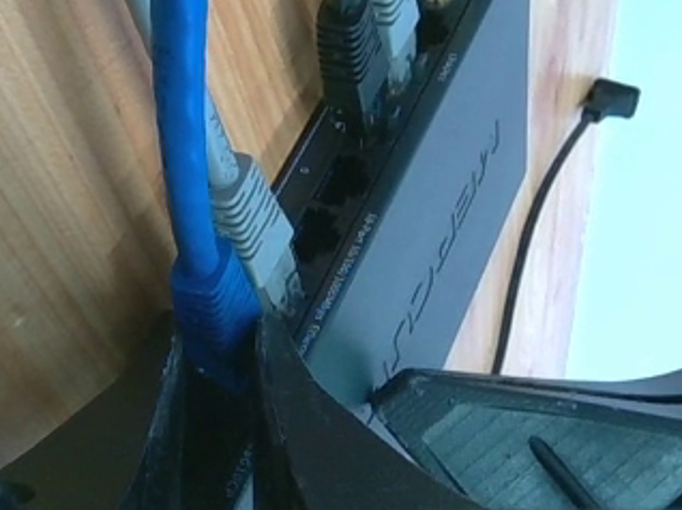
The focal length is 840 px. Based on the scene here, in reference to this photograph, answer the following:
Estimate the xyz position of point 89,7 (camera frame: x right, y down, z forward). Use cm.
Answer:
(-3.4, -3.4, 11.0)

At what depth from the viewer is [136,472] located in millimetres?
81

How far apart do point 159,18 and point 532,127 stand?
32.5cm

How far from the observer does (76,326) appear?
5.00 inches

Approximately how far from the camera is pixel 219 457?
139 millimetres

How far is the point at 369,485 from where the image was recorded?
8.1cm

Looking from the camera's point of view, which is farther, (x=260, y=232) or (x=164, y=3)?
(x=260, y=232)

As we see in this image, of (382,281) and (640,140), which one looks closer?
(382,281)

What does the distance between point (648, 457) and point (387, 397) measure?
0.195 ft

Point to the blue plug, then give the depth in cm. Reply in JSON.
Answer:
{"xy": [213, 305], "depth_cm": 12.8}

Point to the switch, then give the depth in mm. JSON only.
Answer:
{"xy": [449, 213], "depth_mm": 209}

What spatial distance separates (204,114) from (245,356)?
0.049 meters

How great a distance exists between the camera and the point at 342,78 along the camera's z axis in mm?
160

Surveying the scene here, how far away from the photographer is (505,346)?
0.482m

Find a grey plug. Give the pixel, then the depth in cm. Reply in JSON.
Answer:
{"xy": [256, 223], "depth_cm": 13.7}

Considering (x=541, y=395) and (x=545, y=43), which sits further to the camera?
(x=545, y=43)

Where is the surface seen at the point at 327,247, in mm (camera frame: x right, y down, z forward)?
(-3, -1, 164)

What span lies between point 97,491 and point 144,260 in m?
0.070

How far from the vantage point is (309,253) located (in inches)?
6.43

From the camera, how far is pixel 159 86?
10.4 cm
